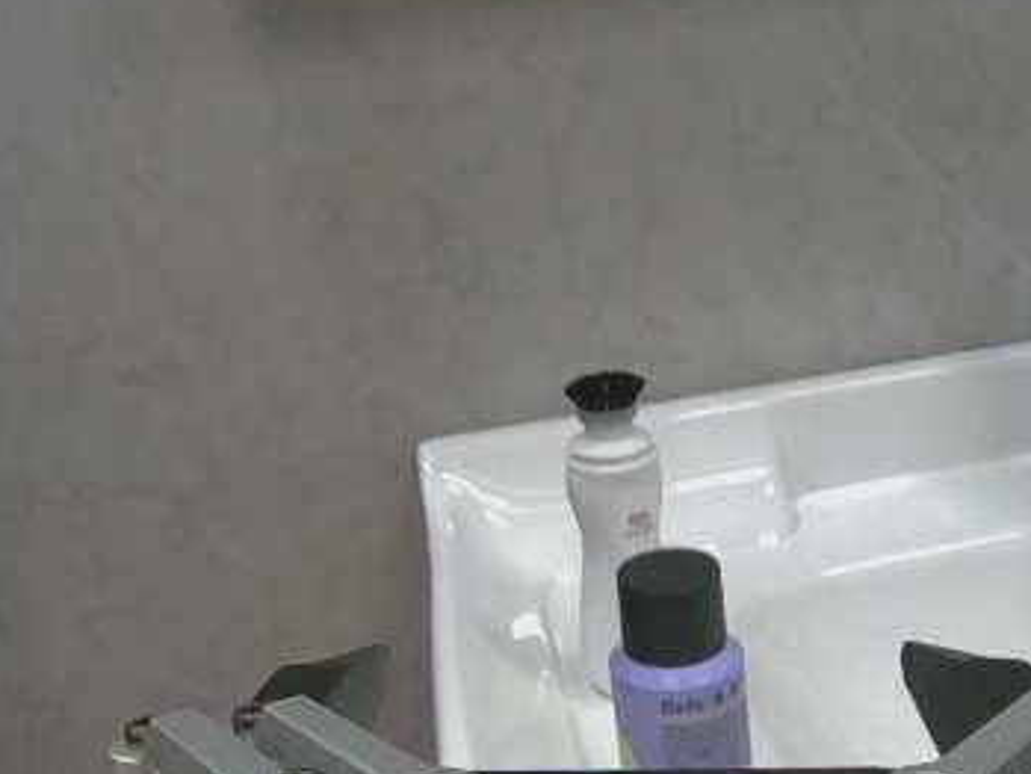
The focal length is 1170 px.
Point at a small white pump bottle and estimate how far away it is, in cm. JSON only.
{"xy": [615, 474], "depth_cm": 49.1}
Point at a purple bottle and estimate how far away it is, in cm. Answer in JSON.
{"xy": [680, 698], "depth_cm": 36.4}
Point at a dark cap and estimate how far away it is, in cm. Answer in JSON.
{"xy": [675, 624], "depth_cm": 36.4}
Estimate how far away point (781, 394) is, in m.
0.72
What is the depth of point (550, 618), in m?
0.61
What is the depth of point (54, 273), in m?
0.65
